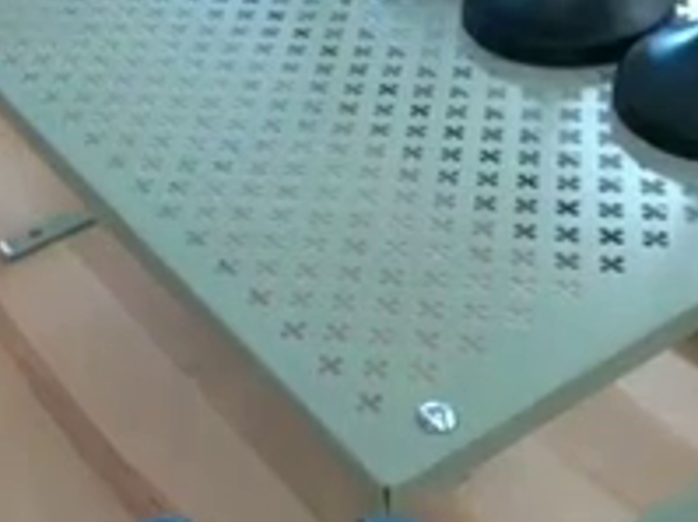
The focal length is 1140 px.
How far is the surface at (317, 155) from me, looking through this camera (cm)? about 35.6 centimetres
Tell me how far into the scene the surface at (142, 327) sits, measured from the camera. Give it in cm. about 49.6 centimetres
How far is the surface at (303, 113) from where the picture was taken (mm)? about 372 millimetres
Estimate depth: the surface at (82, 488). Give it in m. about 0.430 metres
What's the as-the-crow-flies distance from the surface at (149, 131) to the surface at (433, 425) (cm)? about 15.1 centimetres
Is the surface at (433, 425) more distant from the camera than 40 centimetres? no
